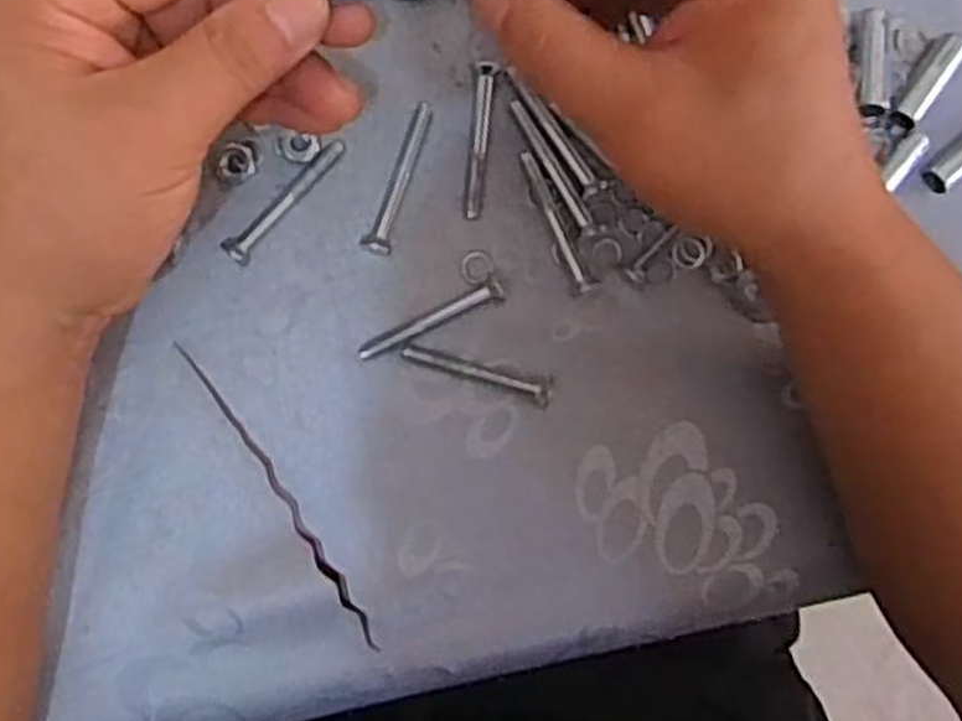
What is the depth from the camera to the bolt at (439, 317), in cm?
35.6
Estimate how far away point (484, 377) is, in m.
0.350
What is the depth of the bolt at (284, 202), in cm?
35.2
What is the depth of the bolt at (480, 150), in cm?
36.0
